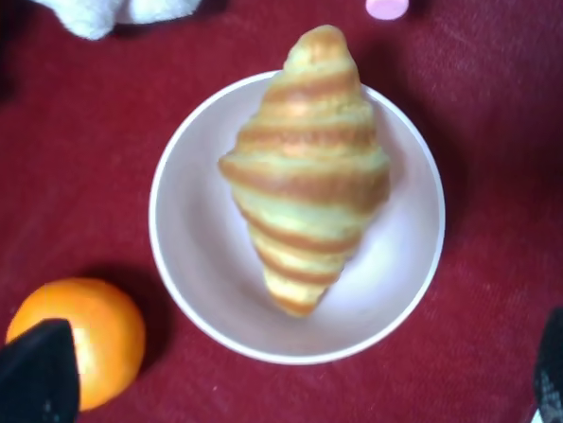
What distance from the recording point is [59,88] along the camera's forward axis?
0.364 metres

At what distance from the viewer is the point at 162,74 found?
363 mm

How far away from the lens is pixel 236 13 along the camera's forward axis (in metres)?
0.362

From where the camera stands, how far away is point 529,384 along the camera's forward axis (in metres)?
0.355

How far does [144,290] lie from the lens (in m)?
0.362

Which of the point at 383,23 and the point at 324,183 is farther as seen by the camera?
the point at 383,23

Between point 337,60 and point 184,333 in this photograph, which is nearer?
point 337,60

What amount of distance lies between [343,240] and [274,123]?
6.7cm

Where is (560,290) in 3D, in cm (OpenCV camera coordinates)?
(17.1, 4.9, 35.5)

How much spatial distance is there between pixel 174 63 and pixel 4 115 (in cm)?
11.1

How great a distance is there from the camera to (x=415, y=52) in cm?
35.9

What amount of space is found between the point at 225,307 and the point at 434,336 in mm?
134

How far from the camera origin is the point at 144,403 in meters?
0.360

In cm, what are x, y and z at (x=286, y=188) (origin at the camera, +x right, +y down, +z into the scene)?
(0.2, -1.0, 26.3)

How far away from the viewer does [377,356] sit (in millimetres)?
358

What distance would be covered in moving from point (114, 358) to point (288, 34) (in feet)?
0.714

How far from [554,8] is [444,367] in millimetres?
232

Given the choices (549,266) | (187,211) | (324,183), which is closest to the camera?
(324,183)

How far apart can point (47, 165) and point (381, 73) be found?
21.7 cm

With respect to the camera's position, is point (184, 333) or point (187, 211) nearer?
point (187, 211)

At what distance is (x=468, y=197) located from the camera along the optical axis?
1.173 ft

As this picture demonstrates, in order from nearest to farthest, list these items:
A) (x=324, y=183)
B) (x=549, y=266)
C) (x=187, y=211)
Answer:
(x=324, y=183)
(x=187, y=211)
(x=549, y=266)

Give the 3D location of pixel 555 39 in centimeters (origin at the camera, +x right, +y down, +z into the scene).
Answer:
(17.0, -10.7, 35.6)
